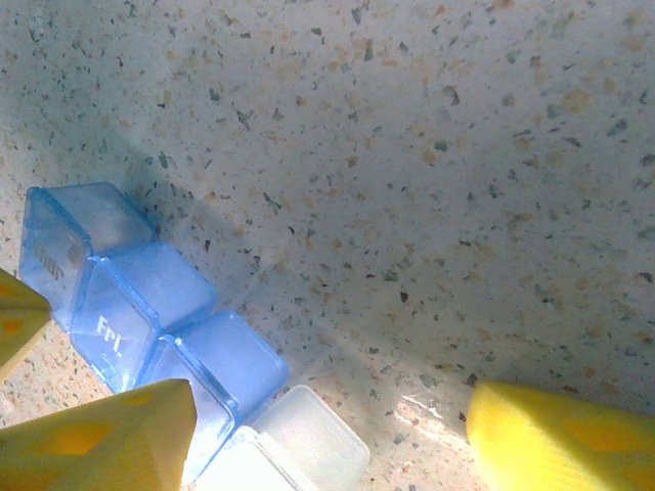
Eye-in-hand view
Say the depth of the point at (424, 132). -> approx. 8.8cm
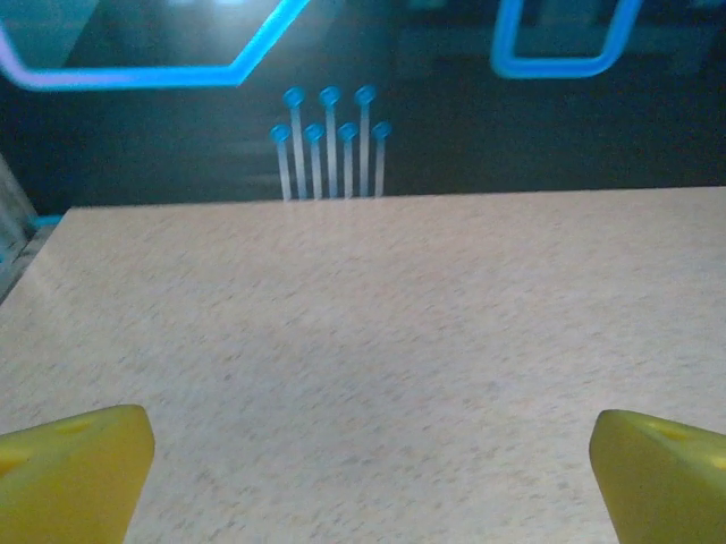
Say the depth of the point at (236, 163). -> approx. 49.9cm
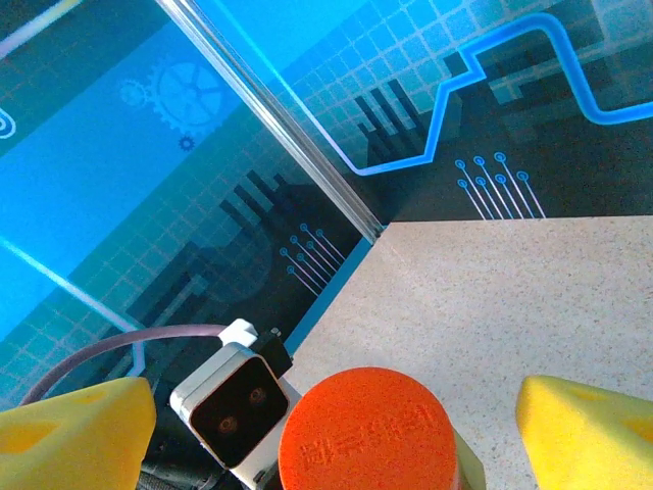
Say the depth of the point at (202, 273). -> approx. 79.0cm
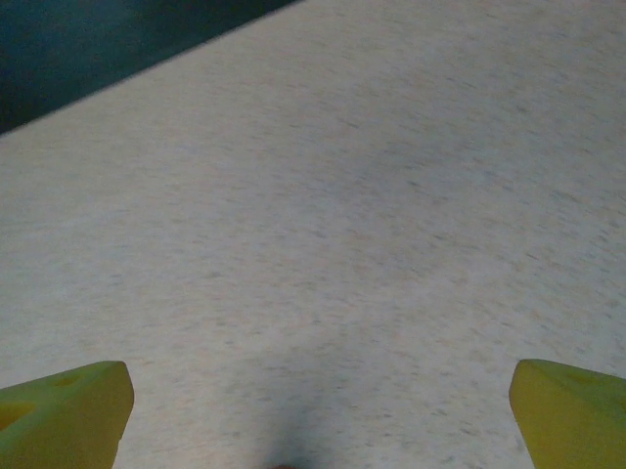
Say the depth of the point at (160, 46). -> approx. 43.6cm
